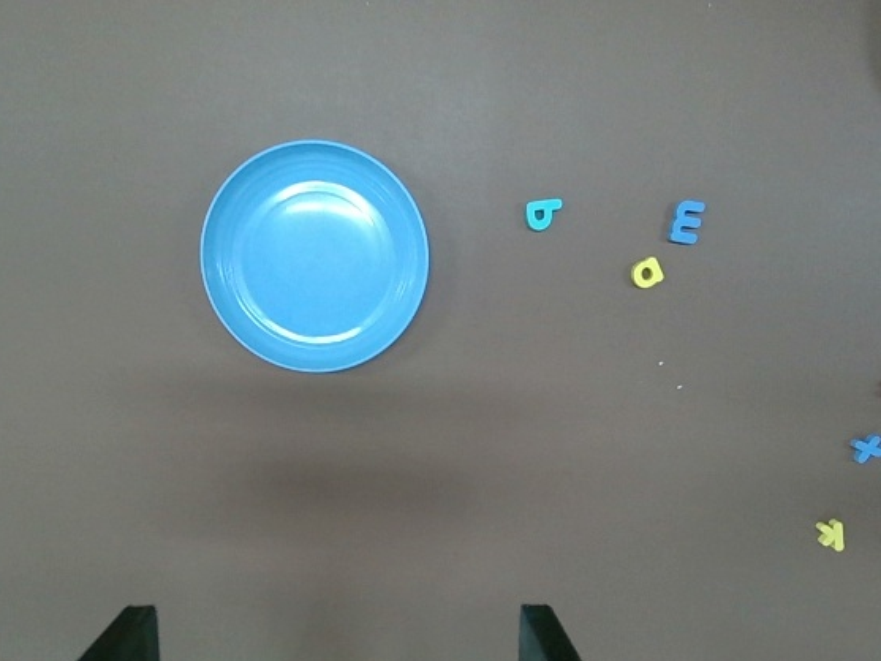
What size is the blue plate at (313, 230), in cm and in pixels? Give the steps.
Actual size ≈ 19.6 cm
Opposite edges: (314, 141), (314, 370)
Size in the image = 370 - 141 = 229 px
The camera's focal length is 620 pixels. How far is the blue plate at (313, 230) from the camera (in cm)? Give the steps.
Distance = focal length × actual size / size in the image = 620 × 19.6 / 229 = 53.1 cm
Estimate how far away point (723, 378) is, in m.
0.583
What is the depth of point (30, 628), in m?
0.644
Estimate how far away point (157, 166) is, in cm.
53.4
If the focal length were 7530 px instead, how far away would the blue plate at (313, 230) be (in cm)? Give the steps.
Distance = focal length × actual size / size in the image = 7530 × 19.6 / 229 = 644.5 cm
